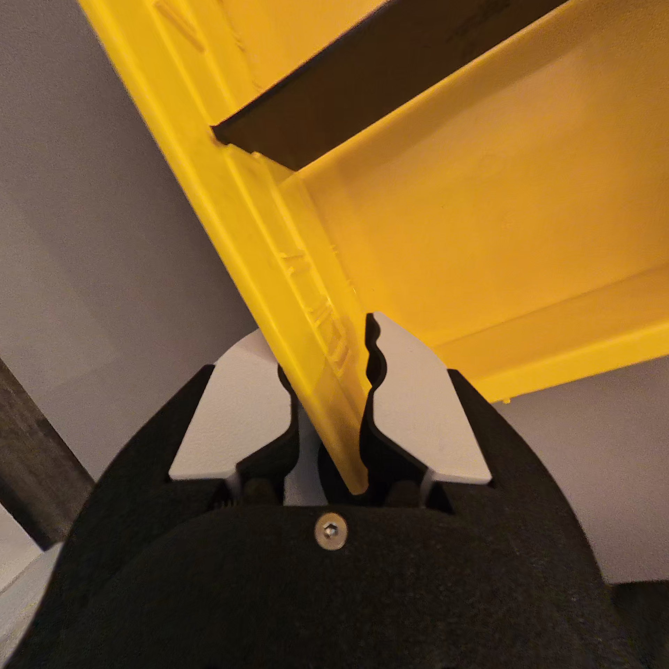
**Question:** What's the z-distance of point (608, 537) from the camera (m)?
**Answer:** about 0.206 m

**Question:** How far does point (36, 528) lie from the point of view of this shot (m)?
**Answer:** about 1.757 m

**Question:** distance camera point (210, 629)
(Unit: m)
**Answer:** about 0.039 m

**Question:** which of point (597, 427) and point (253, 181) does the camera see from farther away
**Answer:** point (597, 427)

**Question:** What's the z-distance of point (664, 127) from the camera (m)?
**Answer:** about 0.132 m

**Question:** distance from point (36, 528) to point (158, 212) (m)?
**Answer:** about 2.677 m

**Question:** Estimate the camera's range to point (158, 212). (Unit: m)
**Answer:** about 0.191 m

